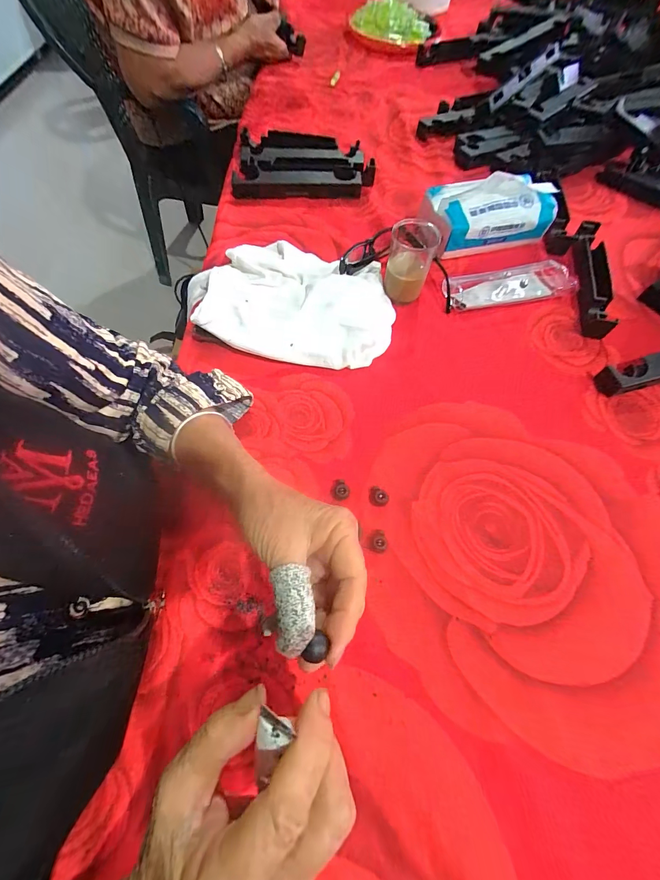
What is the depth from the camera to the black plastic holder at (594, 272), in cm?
44.3
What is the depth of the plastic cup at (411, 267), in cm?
41.4
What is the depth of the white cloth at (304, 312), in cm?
41.2
